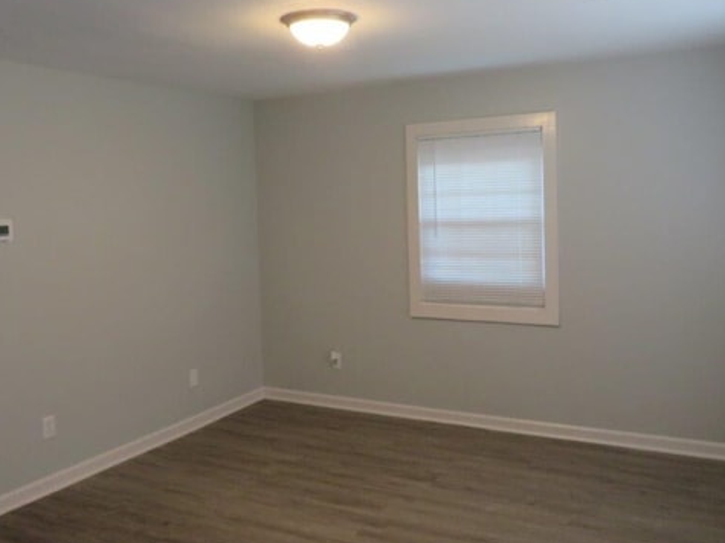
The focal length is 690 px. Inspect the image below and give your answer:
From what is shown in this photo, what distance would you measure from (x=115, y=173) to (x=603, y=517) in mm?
3387

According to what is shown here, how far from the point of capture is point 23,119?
12.2ft

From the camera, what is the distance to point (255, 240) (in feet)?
18.2

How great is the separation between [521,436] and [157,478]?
231 cm

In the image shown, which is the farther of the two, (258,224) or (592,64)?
(258,224)

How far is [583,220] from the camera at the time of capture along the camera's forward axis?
433 cm

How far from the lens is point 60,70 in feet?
12.8

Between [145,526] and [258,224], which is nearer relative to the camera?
[145,526]

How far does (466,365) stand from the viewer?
15.8 ft

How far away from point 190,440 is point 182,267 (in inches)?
46.4

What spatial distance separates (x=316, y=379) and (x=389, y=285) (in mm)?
994

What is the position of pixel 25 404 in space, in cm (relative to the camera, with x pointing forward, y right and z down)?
(379, -183, 72)

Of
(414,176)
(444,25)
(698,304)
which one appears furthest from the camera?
(414,176)

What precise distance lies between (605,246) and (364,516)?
7.15ft

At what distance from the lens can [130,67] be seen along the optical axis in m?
3.96

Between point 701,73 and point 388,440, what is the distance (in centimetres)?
295

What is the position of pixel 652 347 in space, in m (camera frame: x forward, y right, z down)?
(4.22, 1.76, 0.46)

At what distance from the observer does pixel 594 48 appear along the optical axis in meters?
3.84

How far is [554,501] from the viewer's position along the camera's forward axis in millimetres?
3625

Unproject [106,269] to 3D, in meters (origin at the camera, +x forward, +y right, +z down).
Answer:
(4.25, -1.58, -0.01)

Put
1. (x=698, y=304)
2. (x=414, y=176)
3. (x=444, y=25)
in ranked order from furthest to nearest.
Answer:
(x=414, y=176)
(x=698, y=304)
(x=444, y=25)

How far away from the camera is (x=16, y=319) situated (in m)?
3.71

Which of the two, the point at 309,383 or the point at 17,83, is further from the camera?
the point at 309,383
